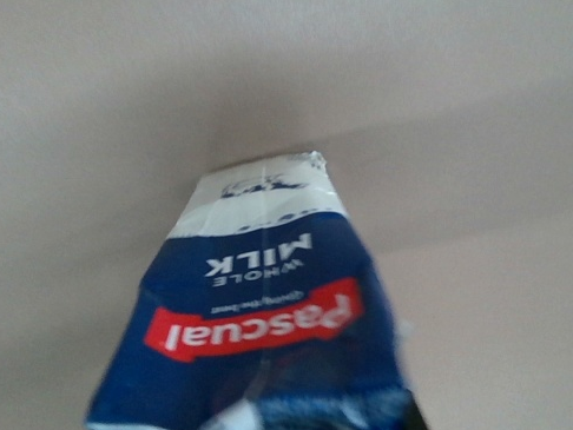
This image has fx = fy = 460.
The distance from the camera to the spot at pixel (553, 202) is 11 inches.
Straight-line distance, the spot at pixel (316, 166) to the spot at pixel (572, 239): 7 inches.
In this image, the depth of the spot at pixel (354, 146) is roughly 11 inches.
